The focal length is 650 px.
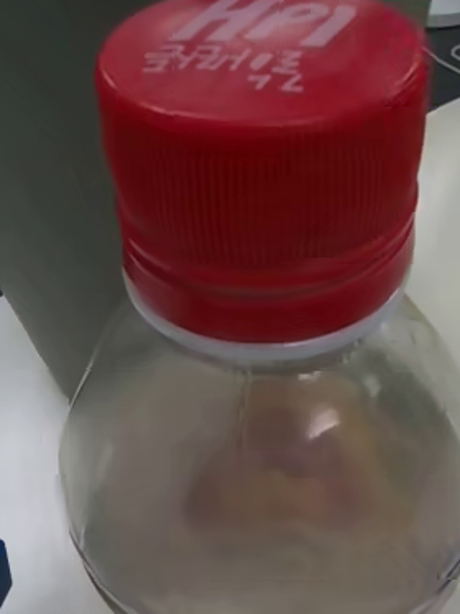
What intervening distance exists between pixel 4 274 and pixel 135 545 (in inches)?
6.76

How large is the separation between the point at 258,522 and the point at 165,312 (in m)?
0.029

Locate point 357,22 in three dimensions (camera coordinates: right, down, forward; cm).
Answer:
(1.1, -2.5, 6.0)

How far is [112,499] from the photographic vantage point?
8.5 centimetres

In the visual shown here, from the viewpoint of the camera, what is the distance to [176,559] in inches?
3.18

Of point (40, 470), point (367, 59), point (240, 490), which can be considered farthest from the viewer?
point (40, 470)

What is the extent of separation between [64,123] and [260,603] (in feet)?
0.413

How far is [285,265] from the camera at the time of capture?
5.8 centimetres

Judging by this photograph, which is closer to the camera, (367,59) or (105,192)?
(367,59)

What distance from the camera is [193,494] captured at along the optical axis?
78 millimetres

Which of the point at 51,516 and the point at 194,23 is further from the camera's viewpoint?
the point at 51,516

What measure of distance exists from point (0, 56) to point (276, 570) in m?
0.130

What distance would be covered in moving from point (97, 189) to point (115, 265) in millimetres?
29

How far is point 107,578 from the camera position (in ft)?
0.293

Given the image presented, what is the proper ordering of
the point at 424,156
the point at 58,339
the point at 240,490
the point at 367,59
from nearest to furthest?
the point at 367,59
the point at 240,490
the point at 58,339
the point at 424,156

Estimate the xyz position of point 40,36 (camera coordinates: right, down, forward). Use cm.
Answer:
(-4.1, -5.8, 14.8)

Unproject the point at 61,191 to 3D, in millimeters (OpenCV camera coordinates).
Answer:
(-46, -31, 182)

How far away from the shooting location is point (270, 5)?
0.063m

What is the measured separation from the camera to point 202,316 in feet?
0.211

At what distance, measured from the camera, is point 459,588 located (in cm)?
22.3

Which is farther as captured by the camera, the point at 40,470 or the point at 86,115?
the point at 40,470

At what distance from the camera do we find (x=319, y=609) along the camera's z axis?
81 mm
